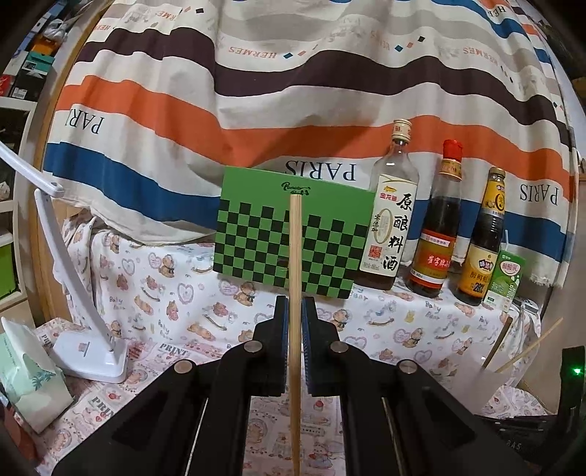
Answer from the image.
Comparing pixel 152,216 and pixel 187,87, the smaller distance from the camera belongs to pixel 187,87.
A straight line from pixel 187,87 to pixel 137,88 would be 110 millimetres long.
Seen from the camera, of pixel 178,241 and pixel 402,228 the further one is pixel 178,241.
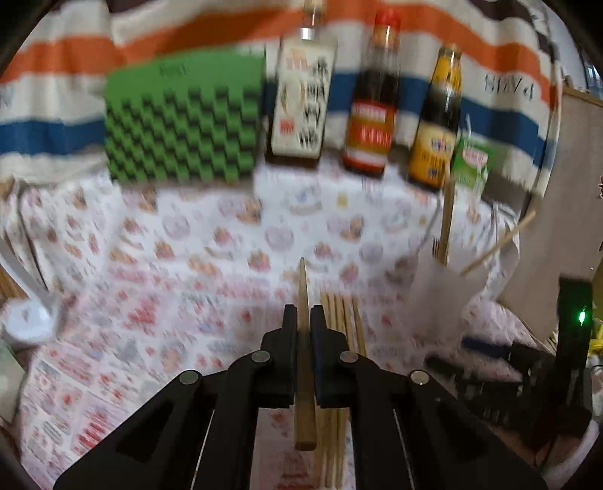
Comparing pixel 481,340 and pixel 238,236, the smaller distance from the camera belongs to pixel 481,340.
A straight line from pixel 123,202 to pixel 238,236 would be 162 millimetres long.
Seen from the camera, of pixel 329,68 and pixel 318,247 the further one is pixel 318,247.
